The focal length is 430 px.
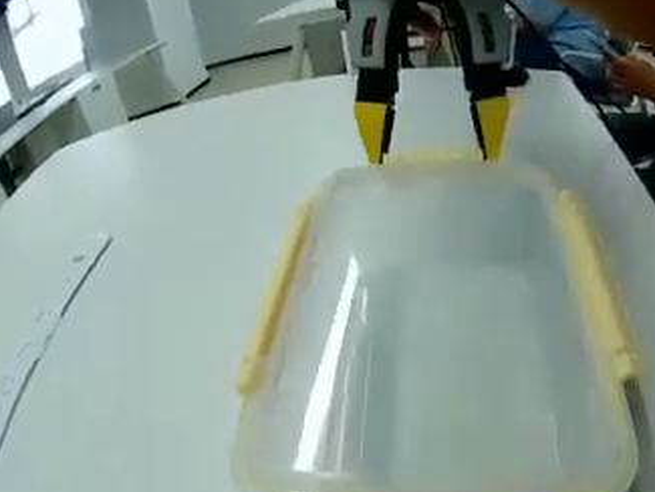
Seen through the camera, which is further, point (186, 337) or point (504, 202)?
point (186, 337)

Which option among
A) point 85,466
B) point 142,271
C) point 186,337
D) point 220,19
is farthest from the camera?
point 220,19

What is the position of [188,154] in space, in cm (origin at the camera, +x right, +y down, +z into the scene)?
(-20.8, -13.9, 59.6)

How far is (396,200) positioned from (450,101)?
1.174 ft

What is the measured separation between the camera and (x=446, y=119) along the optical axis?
1.630ft

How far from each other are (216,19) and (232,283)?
5058 mm

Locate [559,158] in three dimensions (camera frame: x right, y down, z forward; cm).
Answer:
(23.2, -10.1, 38.9)

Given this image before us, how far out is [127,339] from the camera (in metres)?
0.322

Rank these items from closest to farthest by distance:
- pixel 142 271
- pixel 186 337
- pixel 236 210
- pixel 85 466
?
1. pixel 85 466
2. pixel 186 337
3. pixel 142 271
4. pixel 236 210

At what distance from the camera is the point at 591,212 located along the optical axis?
1.028ft

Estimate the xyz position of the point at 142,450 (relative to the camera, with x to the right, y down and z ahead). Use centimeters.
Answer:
(-12.9, 12.3, 23.8)

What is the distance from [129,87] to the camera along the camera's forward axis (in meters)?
3.658

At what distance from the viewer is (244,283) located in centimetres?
33.6

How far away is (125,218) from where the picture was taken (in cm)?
49.3

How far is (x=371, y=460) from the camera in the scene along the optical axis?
0.190 m

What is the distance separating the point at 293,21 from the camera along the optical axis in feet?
6.491

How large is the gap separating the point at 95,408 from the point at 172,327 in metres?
0.090

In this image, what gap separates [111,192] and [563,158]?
1.963ft

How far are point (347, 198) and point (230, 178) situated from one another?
27.0 cm

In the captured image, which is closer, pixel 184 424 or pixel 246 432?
pixel 246 432

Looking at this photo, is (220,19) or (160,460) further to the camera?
(220,19)

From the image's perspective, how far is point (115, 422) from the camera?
10.26 inches

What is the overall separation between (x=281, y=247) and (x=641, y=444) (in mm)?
302
